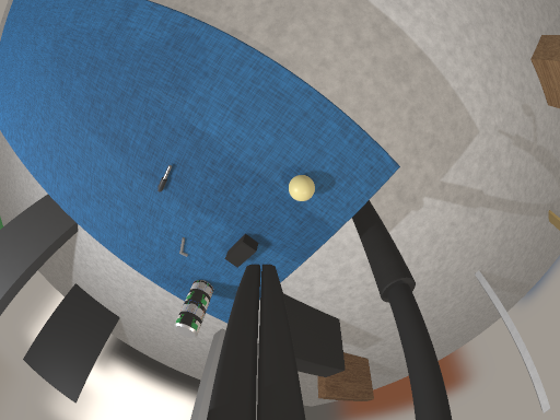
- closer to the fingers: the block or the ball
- the ball
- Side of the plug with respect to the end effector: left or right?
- left
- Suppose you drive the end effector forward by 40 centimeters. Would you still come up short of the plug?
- no
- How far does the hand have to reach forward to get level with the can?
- about 10.2 centimeters
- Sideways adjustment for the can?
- 16.7 centimeters left
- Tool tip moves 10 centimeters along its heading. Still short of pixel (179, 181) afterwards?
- yes
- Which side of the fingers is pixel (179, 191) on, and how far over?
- 16.7 centimeters left
